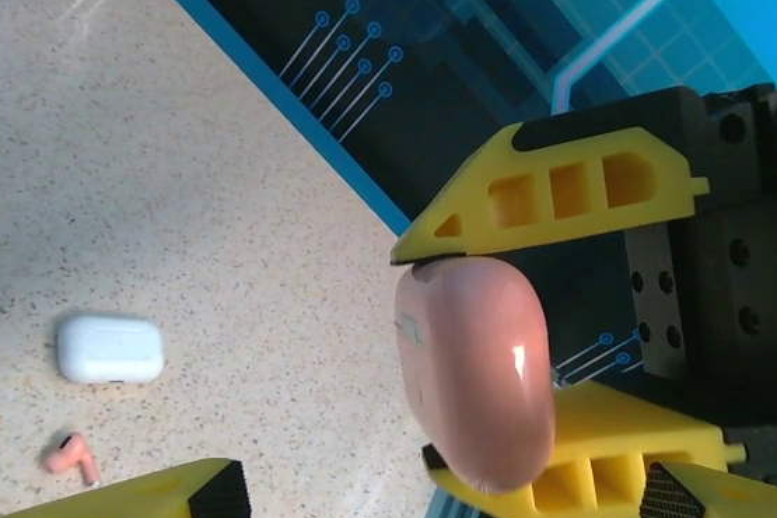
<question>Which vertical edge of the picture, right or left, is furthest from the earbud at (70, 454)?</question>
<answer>right</answer>
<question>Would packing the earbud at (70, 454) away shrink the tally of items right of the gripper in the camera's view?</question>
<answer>no</answer>
